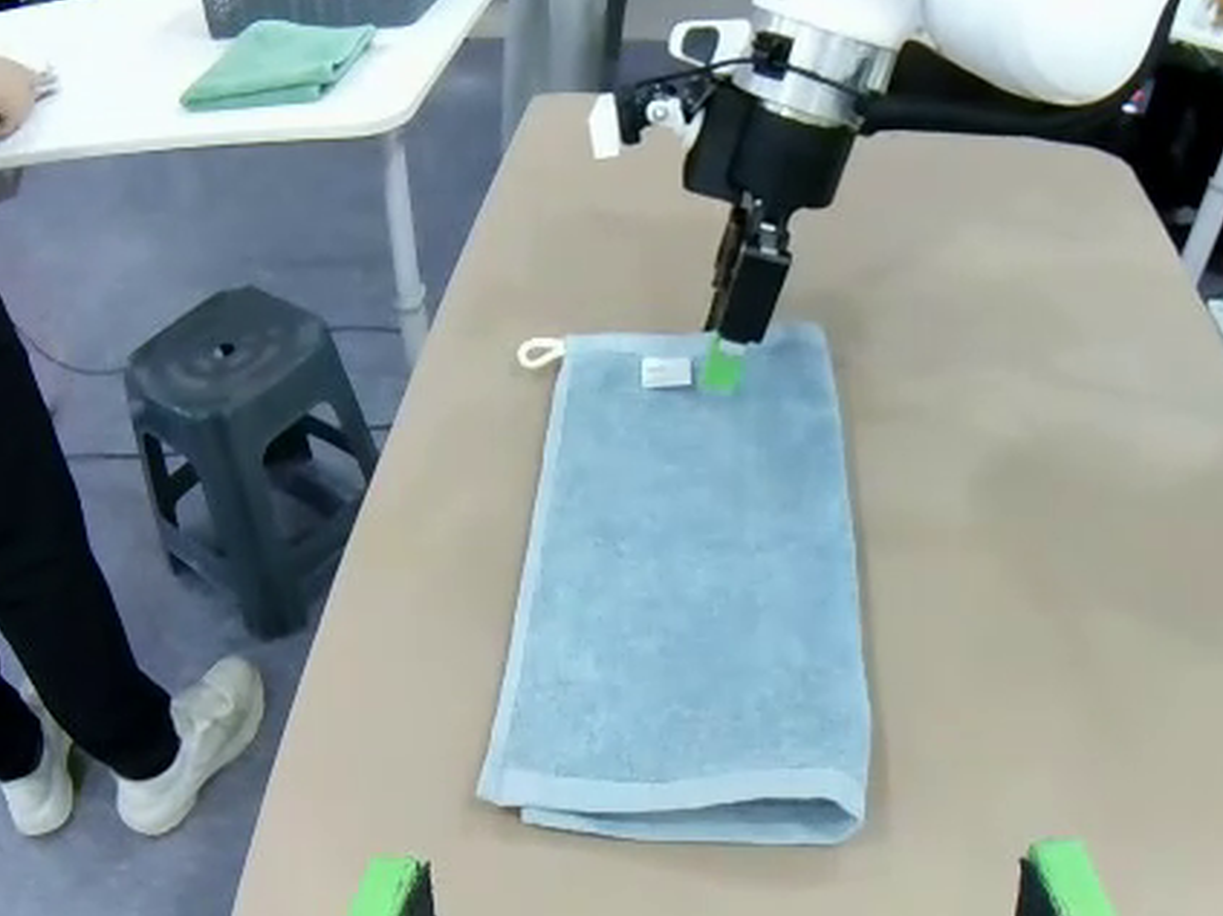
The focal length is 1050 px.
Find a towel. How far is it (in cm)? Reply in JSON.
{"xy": [686, 700], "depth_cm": 50.7}
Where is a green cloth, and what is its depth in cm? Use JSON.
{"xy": [281, 62], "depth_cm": 94.1}
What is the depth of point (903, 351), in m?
0.703
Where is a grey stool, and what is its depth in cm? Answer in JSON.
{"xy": [224, 388], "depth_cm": 129.6}
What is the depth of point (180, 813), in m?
1.329
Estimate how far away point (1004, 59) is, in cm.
48.0
